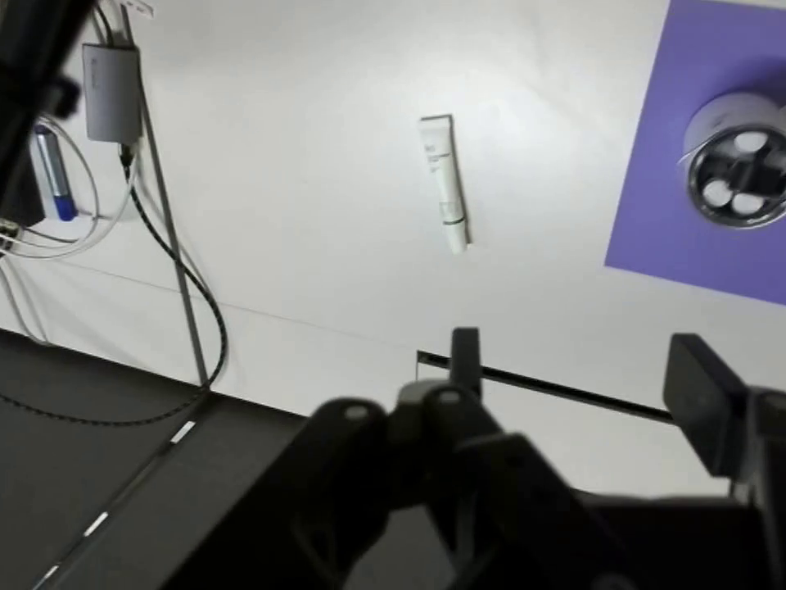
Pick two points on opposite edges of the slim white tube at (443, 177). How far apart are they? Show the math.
Actual size ≈ 14.5 cm
Edges: (434, 115), (455, 253)
Apparent size = √((455 - 434)² + (253 - 115)²) = 140 px
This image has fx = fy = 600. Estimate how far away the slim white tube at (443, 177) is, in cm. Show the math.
Depth = focal length · actual size / apparent size = 600 · 14.5 / 140 = 62.1 cm
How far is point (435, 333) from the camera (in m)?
0.746
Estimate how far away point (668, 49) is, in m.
0.511
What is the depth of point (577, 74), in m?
0.543
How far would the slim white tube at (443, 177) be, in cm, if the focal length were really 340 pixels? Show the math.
Depth = focal length · actual size / apparent size = 340 · 14.5 / 140 = 35.2 cm
